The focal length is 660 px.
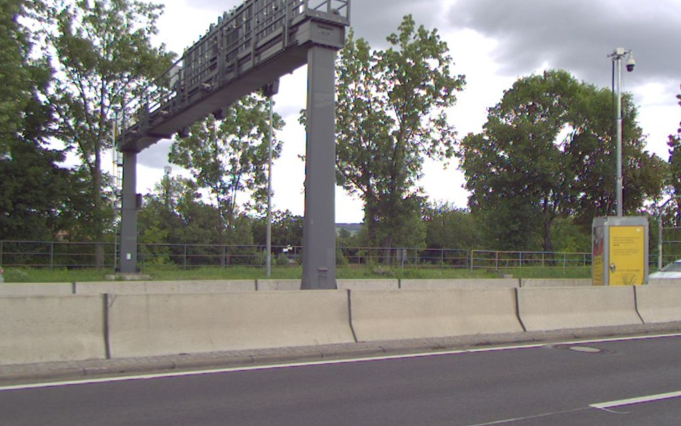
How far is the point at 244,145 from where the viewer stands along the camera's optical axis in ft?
113

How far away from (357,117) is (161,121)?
59.2 ft

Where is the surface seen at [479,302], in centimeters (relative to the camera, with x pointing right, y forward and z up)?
(235, 1115, -147)

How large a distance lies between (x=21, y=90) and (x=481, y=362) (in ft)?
73.8

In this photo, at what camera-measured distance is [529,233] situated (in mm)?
46004

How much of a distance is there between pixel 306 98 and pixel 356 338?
531 cm

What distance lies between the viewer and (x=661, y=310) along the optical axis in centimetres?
1396

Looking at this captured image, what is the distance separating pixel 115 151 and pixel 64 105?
630 cm

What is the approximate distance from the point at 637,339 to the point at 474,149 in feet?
117

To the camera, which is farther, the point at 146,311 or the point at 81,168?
the point at 81,168

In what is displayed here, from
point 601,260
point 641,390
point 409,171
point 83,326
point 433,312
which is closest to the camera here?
point 641,390

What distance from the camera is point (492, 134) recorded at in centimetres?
4552

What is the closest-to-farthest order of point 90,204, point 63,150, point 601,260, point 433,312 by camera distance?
point 433,312 < point 601,260 < point 63,150 < point 90,204

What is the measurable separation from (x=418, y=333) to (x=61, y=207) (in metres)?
28.2

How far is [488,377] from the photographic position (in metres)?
7.39

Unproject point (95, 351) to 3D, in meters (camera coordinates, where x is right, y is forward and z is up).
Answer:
(-2.90, 7.65, -1.58)

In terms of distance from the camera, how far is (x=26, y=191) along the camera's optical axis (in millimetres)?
29044

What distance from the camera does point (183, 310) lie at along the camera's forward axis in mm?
8405

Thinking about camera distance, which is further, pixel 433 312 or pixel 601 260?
pixel 601 260

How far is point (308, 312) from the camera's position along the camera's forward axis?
9.34m

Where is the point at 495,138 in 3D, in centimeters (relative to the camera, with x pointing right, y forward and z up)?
(1078, 4625, 493)

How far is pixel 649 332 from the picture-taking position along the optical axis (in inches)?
469

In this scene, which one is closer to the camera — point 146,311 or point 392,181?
point 146,311
